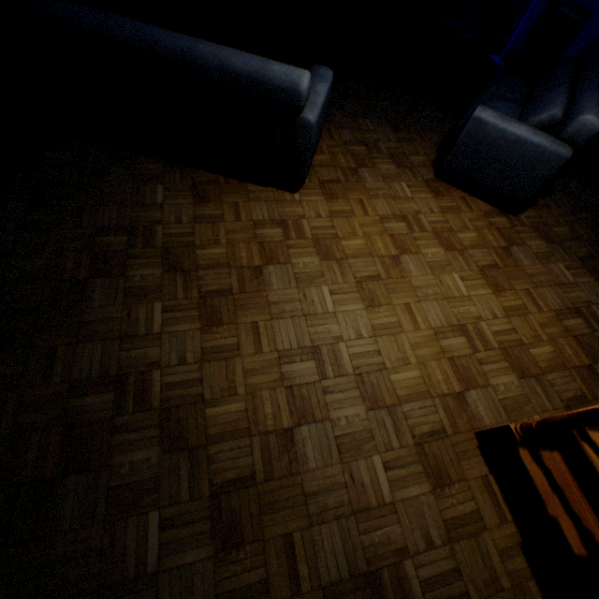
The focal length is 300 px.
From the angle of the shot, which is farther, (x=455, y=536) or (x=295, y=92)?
(x=295, y=92)

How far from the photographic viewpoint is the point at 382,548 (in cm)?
159

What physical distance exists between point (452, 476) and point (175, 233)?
8.64 ft

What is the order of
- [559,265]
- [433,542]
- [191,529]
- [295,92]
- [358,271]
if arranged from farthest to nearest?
[559,265], [358,271], [295,92], [433,542], [191,529]

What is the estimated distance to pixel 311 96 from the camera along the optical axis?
2457 mm

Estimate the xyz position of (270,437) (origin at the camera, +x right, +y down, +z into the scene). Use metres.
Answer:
(-0.18, 0.83, 1.79)

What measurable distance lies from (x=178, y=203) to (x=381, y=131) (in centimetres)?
276

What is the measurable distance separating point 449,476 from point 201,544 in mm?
1452

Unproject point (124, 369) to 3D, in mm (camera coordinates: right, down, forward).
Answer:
(-1088, 434, 1866)

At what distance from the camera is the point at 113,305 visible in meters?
2.07

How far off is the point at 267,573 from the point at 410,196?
3313mm

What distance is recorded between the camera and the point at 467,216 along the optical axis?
3.20m

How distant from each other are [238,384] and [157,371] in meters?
0.51

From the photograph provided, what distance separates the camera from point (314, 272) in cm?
249

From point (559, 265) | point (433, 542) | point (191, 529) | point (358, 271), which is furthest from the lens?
point (559, 265)

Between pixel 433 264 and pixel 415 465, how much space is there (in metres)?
1.71

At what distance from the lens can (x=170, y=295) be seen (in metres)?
2.18

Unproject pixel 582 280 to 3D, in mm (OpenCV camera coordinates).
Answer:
(2788, -189, 2949)

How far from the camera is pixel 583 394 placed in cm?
228

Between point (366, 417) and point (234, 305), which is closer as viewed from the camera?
point (366, 417)

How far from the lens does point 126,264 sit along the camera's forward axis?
2.26 metres

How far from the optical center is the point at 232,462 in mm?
1694

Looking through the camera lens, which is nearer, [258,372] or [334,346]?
[258,372]
